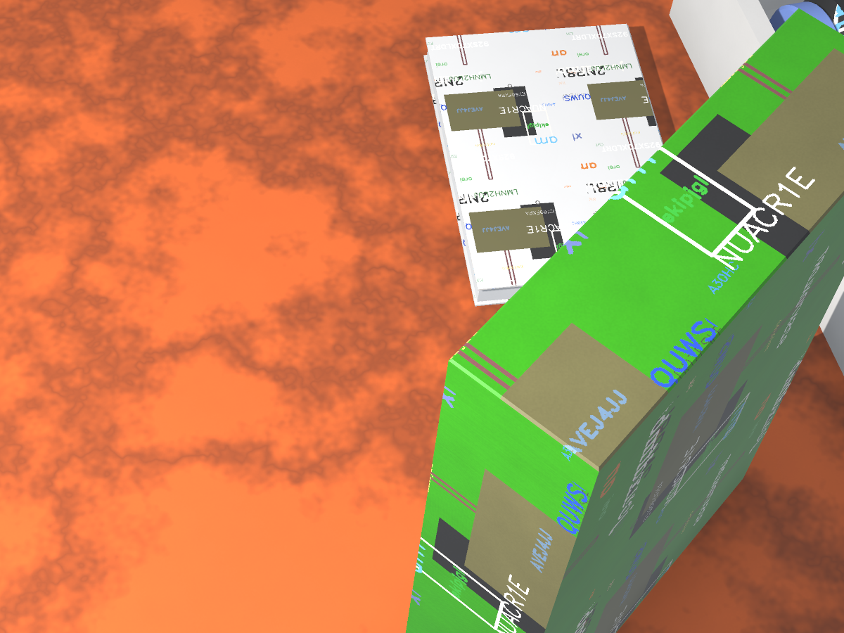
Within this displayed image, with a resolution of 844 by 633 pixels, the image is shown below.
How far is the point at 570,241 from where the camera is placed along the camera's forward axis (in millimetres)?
523

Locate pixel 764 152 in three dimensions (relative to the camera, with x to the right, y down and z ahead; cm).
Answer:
(11.3, -5.4, 54.8)

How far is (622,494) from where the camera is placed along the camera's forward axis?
53.8cm

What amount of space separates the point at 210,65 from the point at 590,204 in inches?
9.03

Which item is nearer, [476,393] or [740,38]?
[476,393]

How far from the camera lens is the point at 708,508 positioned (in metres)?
0.764

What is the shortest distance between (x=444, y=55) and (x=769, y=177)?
1.339ft

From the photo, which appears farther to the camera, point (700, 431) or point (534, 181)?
point (534, 181)

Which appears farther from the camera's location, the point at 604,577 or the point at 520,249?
the point at 520,249

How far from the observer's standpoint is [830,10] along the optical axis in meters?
0.875

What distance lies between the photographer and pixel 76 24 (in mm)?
940

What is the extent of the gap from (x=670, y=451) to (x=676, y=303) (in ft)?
0.246

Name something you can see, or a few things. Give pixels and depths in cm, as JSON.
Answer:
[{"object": "book", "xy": [535, 140], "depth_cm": 89.7}]

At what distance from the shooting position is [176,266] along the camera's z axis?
854 mm

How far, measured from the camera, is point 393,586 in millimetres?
766

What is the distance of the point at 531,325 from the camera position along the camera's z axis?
1.655 feet

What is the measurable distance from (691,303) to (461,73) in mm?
431

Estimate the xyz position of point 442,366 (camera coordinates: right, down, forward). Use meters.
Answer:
(0.010, 0.025, 0.833)
